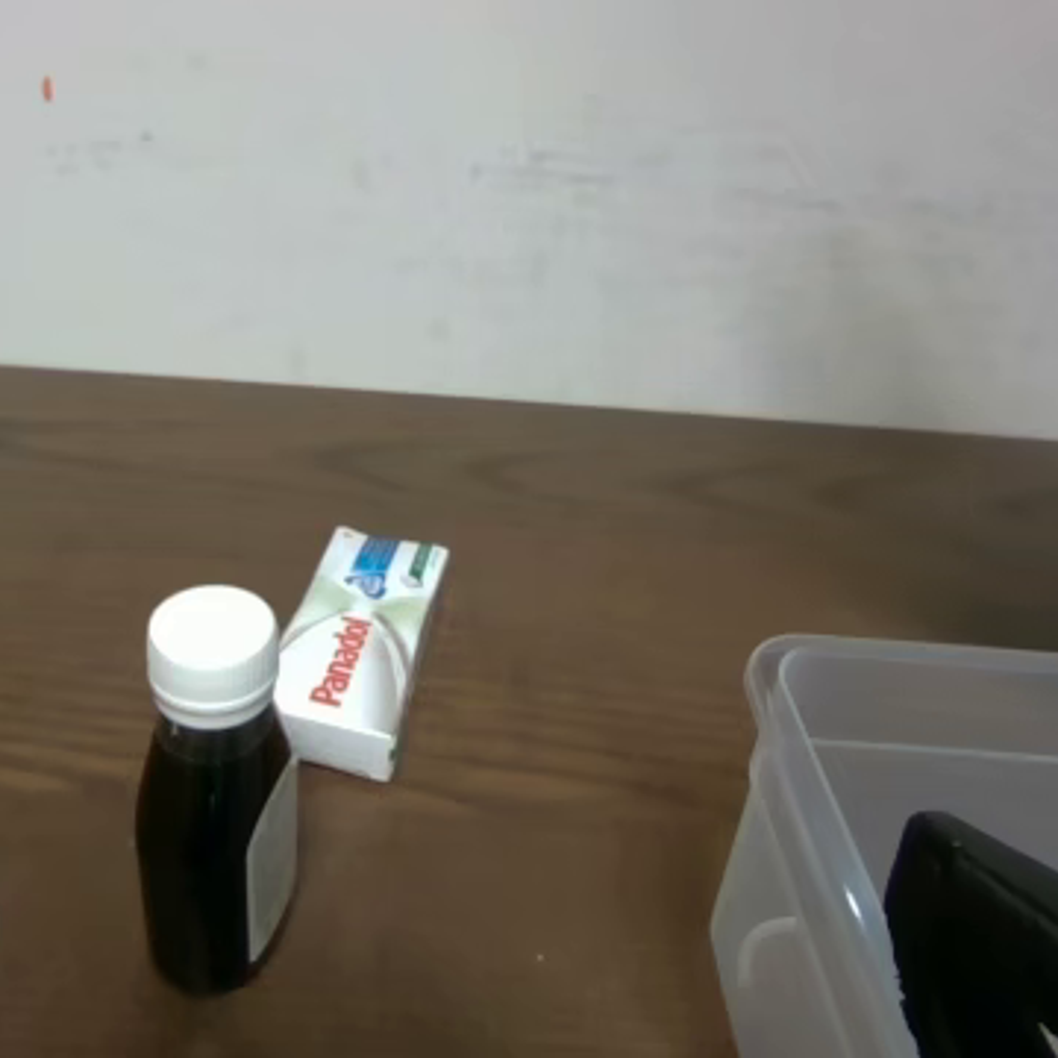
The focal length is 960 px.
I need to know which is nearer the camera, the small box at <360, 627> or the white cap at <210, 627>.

The white cap.

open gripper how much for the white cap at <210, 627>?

0.029 m.

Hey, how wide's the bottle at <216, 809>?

0.040 m.

